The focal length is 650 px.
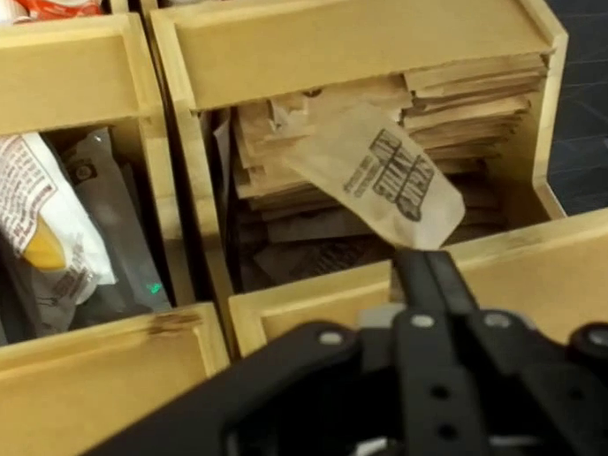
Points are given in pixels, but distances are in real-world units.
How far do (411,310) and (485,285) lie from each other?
0.280 ft

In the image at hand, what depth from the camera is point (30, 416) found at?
0.568 ft

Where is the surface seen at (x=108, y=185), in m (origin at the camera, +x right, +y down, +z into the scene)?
(-0.085, -0.019, 0.281)

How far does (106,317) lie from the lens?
24.3 centimetres

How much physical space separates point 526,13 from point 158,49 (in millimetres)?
154

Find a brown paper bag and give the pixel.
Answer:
(388, 174)

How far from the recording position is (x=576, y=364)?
4.43 inches

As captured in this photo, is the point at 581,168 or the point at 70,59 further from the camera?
the point at 581,168

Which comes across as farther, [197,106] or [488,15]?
[488,15]

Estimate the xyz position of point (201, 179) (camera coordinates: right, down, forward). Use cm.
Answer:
(-3.9, -1.8, 24.9)

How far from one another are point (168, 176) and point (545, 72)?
0.162m

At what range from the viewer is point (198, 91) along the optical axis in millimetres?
240

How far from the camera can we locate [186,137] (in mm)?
238

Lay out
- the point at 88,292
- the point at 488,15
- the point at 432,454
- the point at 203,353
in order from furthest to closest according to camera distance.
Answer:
the point at 488,15, the point at 88,292, the point at 203,353, the point at 432,454

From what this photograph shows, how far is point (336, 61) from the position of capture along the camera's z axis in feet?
0.826

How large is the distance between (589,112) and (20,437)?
247.7cm

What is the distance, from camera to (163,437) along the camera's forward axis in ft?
0.304

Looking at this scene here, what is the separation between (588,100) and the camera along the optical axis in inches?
89.57
